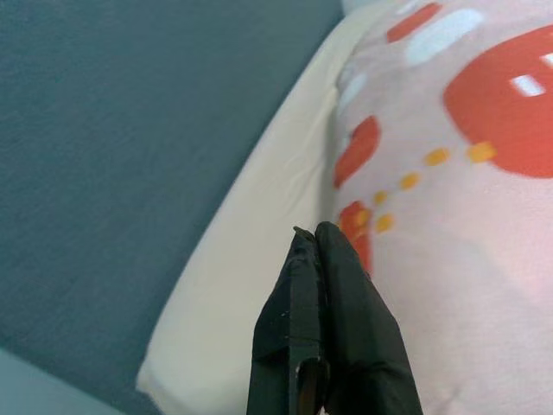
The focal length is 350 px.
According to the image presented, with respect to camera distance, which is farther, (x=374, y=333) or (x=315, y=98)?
(x=315, y=98)

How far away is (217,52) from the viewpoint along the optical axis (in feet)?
1.436

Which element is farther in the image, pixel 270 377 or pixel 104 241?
pixel 104 241

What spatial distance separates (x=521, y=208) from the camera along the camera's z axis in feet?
0.428

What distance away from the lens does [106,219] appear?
1.066 ft

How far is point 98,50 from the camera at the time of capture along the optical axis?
31.3 cm

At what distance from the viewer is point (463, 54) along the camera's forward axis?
0.645ft

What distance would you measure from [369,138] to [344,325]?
0.617 feet

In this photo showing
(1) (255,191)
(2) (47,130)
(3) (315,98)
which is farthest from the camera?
(3) (315,98)

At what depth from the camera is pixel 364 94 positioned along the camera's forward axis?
0.944 feet

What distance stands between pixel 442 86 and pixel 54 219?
29.9 cm

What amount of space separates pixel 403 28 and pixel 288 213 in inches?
8.52

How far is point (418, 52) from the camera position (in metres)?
0.246

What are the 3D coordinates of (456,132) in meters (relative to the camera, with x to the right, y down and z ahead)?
(0.084, -0.035, 0.168)

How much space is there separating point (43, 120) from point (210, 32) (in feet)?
0.750

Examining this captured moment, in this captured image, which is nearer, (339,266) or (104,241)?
(339,266)

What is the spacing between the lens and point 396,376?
0.199 ft

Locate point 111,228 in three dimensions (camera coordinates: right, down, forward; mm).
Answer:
(-157, 21, 329)

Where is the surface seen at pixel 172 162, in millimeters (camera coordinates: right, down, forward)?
(-117, -47, 386)

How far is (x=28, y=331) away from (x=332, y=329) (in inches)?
11.93

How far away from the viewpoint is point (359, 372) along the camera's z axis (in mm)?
60

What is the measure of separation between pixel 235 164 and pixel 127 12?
0.211 meters

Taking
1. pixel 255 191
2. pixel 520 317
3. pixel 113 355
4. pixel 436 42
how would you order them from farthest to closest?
pixel 255 191
pixel 113 355
pixel 436 42
pixel 520 317
